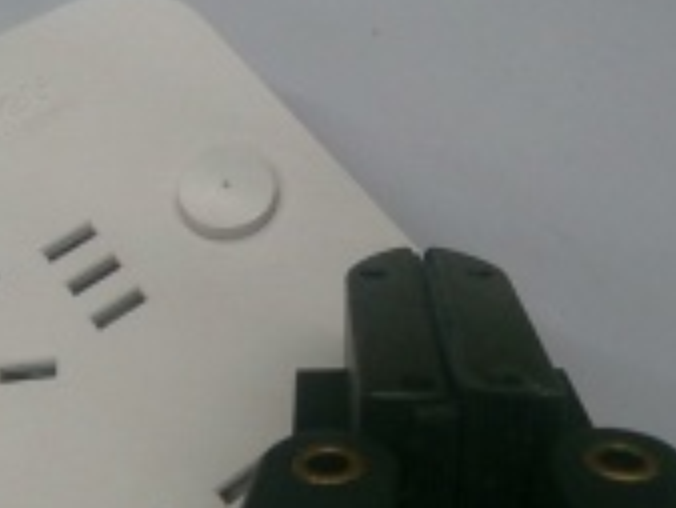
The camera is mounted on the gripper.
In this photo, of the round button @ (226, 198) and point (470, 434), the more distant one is the round button @ (226, 198).
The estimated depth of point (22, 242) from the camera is 119 millimetres.
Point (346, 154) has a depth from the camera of 169 millimetres.
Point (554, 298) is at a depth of 158 millimetres.
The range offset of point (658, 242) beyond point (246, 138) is 35 millimetres.
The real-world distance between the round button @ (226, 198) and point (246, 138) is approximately 12 millimetres.
